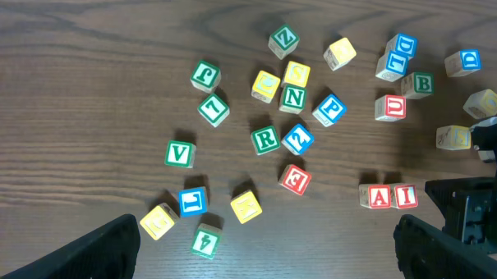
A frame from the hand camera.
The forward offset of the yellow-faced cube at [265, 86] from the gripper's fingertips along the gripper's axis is 27.4 cm.
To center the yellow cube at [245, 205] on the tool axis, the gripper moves 2.4 cm to the left and 15.1 cm down.
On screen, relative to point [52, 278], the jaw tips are higher.
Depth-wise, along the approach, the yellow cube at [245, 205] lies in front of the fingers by 18.9 cm.
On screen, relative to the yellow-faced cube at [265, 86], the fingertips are lower.
